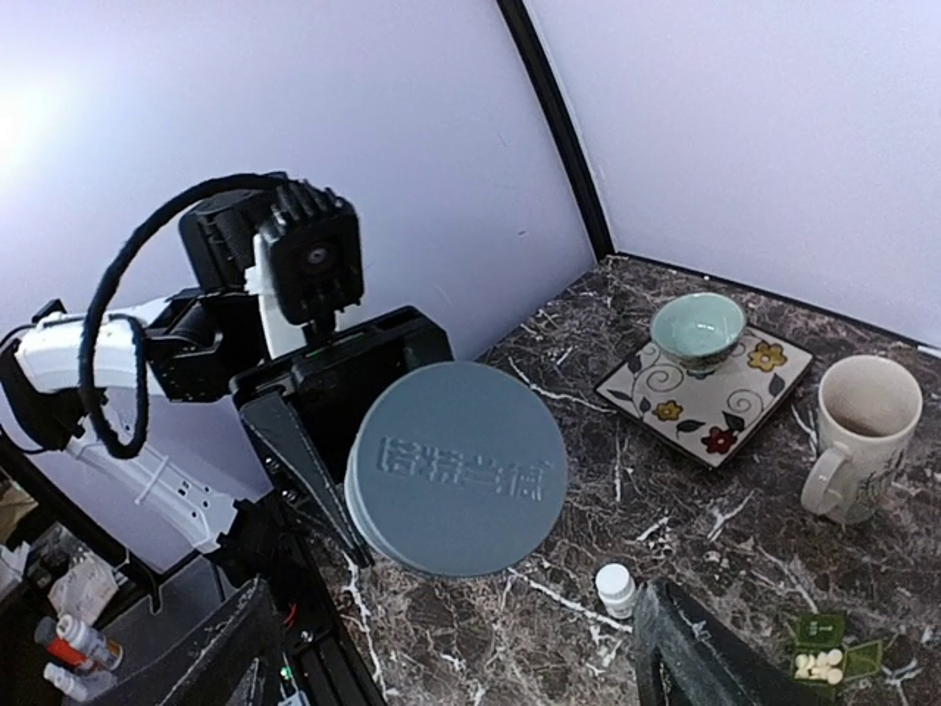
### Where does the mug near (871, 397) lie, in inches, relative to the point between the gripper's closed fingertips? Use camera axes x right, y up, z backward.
(14.1, 0.6, -9.5)

